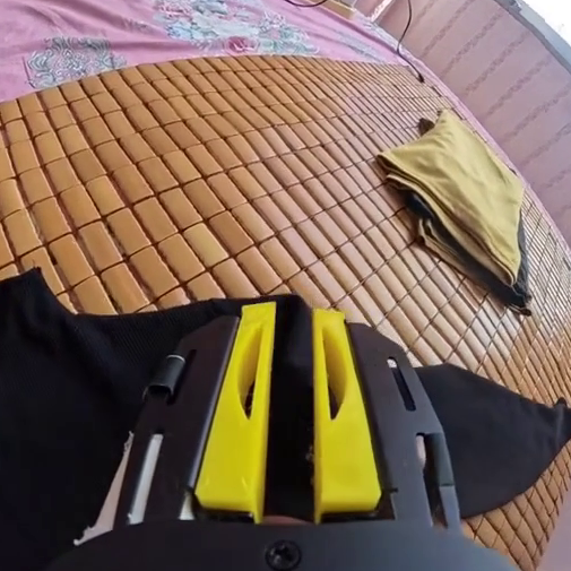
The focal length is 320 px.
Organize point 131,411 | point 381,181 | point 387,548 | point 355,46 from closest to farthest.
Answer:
point 387,548 < point 131,411 < point 381,181 < point 355,46

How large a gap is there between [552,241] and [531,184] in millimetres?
734

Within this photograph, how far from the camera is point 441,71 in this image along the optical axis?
3.986ft

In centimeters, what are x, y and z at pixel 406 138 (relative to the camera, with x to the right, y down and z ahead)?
(20.7, -25.7, 49.8)

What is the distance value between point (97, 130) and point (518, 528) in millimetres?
668

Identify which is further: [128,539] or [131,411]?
[131,411]

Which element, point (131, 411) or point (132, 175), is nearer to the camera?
point (131, 411)

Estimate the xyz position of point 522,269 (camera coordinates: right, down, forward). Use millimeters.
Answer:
(372, -31, 418)

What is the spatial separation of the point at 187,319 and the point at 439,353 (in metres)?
0.262

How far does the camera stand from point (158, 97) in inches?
12.34

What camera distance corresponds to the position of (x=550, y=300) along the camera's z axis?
51.8 cm

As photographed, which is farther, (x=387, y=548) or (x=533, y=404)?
(x=533, y=404)

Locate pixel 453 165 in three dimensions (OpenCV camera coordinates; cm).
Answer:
(25.9, -18.9, 43.6)

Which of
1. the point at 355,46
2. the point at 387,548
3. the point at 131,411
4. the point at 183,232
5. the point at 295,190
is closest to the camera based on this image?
the point at 387,548

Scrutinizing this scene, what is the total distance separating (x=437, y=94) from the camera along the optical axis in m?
0.721

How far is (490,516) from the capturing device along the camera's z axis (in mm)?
255

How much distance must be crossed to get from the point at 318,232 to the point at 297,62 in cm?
36.9

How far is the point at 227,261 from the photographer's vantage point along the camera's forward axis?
0.854 ft

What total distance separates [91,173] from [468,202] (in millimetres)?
453

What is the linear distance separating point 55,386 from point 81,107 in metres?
0.280

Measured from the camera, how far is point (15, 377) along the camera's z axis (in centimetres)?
15.9

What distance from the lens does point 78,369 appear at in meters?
0.180

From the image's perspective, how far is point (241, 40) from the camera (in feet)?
1.474
